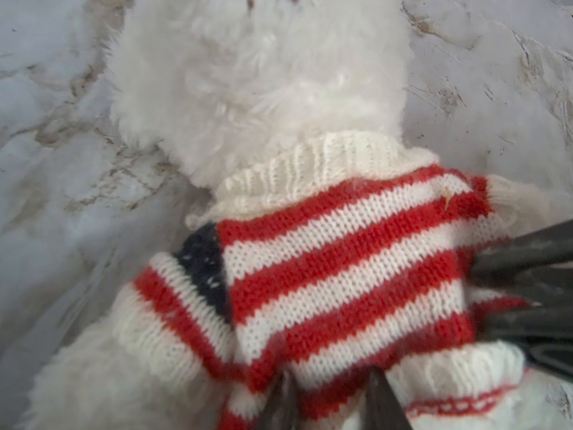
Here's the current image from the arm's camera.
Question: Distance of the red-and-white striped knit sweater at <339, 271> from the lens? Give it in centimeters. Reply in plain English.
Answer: From the lens, the red-and-white striped knit sweater at <339, 271> is about 9 centimetres away.

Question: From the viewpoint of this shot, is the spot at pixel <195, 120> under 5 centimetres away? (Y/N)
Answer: N

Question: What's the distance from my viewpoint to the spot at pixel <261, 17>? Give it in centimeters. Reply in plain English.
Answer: The spot at pixel <261, 17> lies at roughly 9 centimetres from the camera.

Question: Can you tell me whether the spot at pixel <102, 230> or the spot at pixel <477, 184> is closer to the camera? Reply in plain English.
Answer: Of the spot at pixel <102, 230> and the spot at pixel <477, 184>, the shallower in depth is the spot at pixel <477, 184>.

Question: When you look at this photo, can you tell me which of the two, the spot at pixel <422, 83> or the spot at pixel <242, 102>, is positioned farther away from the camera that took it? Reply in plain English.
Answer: Ranking the spot at pixel <422, 83> and the spot at pixel <242, 102> by depth, the farther comes out as the spot at pixel <422, 83>.

